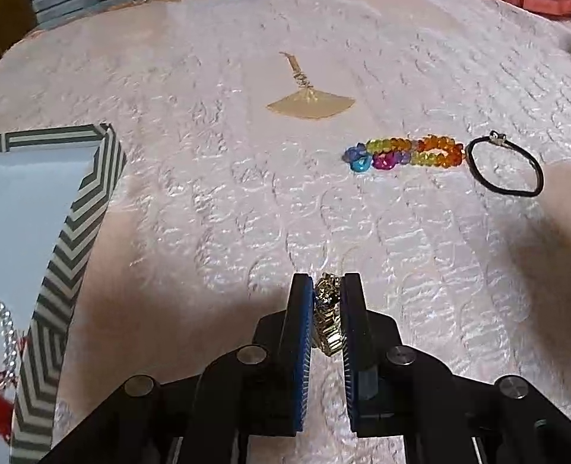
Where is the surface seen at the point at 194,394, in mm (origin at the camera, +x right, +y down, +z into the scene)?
(-21, 36, 74)

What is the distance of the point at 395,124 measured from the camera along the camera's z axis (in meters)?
0.28

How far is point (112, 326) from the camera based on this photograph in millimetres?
195

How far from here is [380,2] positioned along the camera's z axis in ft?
1.35

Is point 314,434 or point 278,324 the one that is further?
point 314,434

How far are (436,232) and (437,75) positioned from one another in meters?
0.19

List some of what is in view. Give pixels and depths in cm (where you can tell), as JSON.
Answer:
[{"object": "gold metal chain bracelet", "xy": [328, 321]}, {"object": "pale pink textured cloth", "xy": [387, 60], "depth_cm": 32.9}, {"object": "metal clasp", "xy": [498, 139], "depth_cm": 25.4}]

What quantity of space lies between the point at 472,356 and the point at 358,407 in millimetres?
136

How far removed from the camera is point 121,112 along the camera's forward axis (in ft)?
1.00

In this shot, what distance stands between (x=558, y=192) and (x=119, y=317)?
1.054 feet

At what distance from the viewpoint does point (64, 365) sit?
0.18 metres

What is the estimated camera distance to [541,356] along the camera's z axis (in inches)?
6.51

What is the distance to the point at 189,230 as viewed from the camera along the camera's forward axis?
0.23 meters

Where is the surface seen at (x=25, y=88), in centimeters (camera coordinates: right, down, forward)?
(-34.5, -17.0, 35.8)

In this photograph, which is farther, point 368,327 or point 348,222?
point 348,222

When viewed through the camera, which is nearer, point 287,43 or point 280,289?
point 280,289

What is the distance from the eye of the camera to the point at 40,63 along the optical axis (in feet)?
1.29

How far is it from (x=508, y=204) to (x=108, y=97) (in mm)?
373
